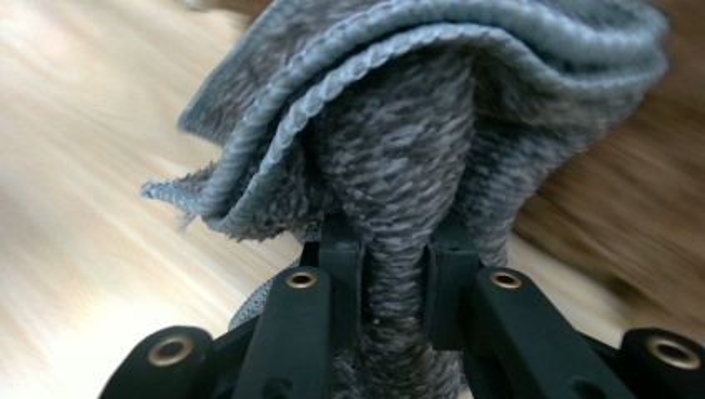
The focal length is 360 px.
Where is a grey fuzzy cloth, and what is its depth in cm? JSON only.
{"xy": [394, 112], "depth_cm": 7.0}
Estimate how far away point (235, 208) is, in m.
0.084
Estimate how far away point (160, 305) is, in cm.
16.0
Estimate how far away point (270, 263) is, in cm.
16.9
